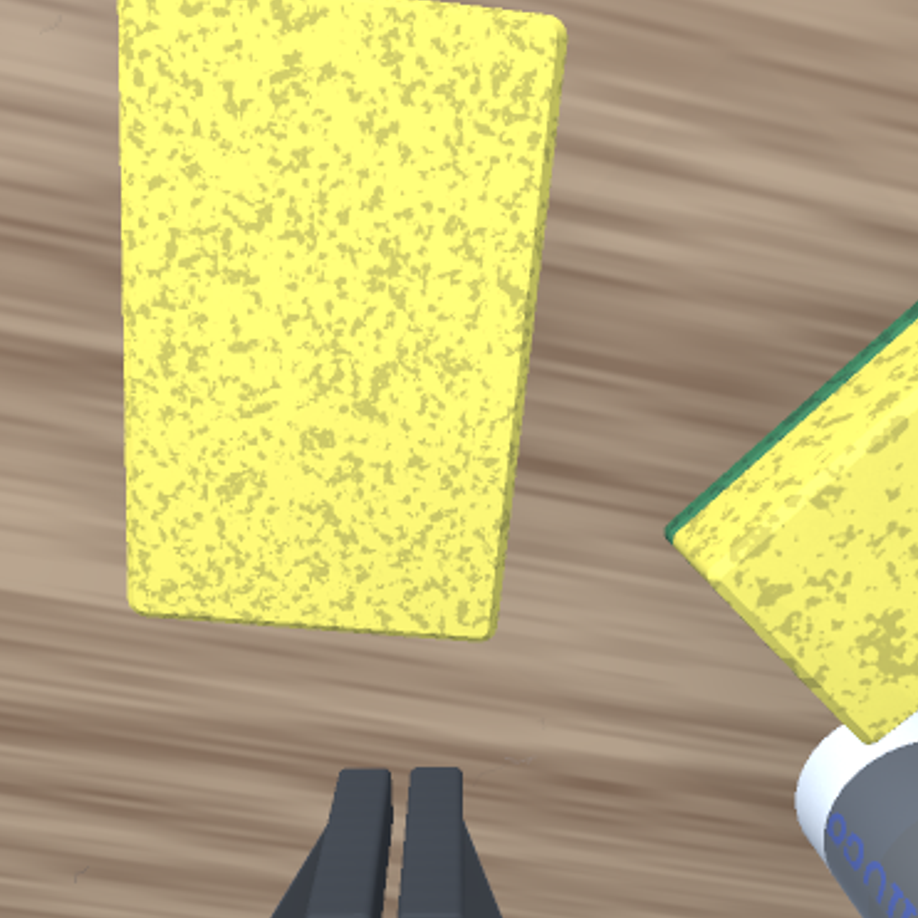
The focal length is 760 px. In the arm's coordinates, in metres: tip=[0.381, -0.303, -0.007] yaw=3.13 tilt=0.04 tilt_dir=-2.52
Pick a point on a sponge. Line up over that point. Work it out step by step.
Sponge: pixel (327, 298)
Spot straight below the gripper: (411, 632)
Gap right in the picture ≈ -0.011 m
Gap up in the picture ≈ 0.079 m
Picture right, in the arm's axes = (cos(yaw), sin(yaw)) = (cos(3.13), sin(3.13)) = (-1.000, 0.012)
Picture up, in the arm's axes = (-sin(yaw), cos(yaw)) = (-0.012, -1.000)
Move = gap right × picture right + gap up × picture up = -0.011 × (-1.000, 0.012) + 0.079 × (-0.012, -1.000) = (0.010, -0.079) m
New position = tip + move = (0.381, -0.303) + (0.010, -0.079) = (0.391, -0.382) m
Length of the move = √(0.010² + (-0.079)²) = 0.080 m
Lined up to begin with (within 0.02 m)? 0.080 ≥ 0.02, so no
